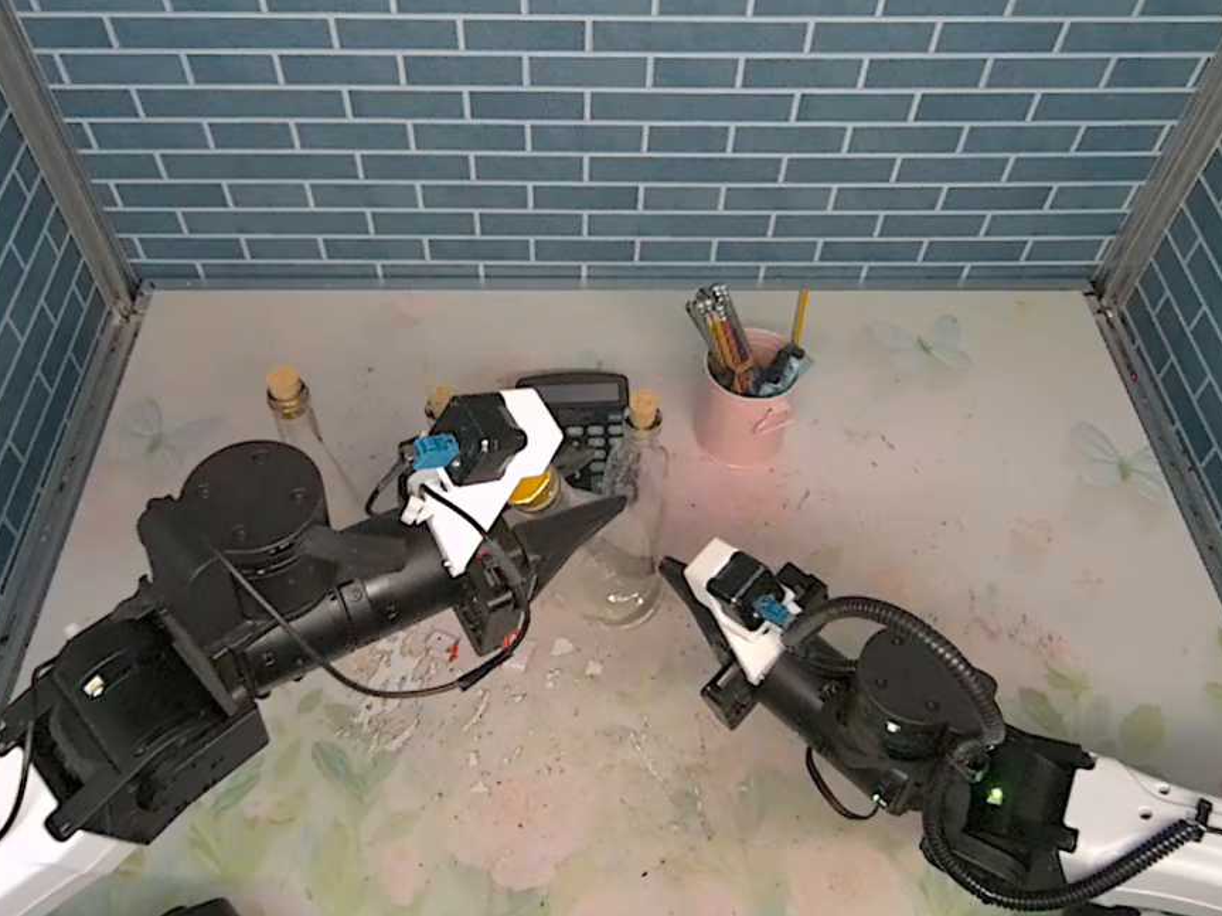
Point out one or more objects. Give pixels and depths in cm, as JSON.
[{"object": "pens in bucket", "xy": [711, 309], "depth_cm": 97.2}]
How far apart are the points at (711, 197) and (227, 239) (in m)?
0.568
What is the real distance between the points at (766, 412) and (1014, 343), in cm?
39.1
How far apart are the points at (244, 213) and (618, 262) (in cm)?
43.7
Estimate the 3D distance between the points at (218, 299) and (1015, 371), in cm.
92.1
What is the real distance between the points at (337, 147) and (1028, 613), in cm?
83.6
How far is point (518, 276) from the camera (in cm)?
127.3
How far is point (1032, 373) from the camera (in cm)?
117.0
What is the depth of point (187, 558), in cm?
40.1
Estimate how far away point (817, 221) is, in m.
1.204
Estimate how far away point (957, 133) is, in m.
1.114
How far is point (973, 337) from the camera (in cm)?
120.4
